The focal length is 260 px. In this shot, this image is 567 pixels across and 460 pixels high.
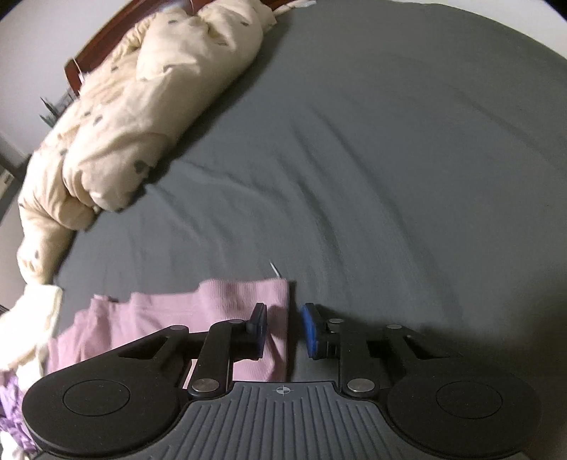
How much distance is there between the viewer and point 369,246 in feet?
0.526

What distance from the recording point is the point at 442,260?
13.2 cm

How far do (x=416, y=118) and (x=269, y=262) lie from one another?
0.577 ft

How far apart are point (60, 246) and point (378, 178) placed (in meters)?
0.675

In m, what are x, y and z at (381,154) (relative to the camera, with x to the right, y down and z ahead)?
(0.077, -0.072, 0.190)

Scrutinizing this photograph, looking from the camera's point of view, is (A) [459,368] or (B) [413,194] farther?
(B) [413,194]

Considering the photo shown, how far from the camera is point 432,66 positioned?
0.212 m

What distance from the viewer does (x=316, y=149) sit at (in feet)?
0.753

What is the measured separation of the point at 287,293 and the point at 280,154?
14.6 cm

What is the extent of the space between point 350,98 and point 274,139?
9.5 centimetres

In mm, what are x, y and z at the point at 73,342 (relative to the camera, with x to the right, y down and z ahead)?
(-304, 141, 275)

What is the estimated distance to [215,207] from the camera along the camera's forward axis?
0.845 feet

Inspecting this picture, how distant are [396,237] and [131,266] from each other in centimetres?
29.5

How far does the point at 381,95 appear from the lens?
0.740 ft

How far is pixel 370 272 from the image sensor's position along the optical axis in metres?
0.152

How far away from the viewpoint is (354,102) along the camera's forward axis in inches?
9.42

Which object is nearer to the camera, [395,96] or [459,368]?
[459,368]

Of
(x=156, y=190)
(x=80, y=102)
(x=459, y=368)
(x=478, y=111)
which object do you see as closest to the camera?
(x=459, y=368)

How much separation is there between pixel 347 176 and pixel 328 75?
0.648ft

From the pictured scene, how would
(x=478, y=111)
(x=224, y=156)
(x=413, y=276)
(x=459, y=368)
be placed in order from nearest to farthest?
(x=459, y=368)
(x=413, y=276)
(x=478, y=111)
(x=224, y=156)

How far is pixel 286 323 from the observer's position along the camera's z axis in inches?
6.00

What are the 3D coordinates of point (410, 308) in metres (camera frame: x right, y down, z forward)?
(0.069, 0.034, 0.130)
